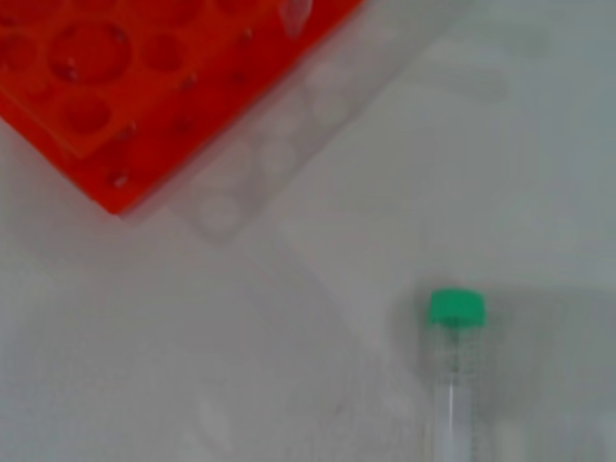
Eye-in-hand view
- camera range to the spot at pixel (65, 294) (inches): 9.6
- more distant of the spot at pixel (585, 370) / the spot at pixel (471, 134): spot at pixel (471, 134)
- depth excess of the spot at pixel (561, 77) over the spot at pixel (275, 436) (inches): 3.5
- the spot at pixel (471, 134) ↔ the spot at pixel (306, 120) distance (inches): 3.3
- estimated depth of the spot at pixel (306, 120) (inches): 11.5
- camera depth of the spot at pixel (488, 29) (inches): 12.9
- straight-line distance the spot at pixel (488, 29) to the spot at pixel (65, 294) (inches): 10.1
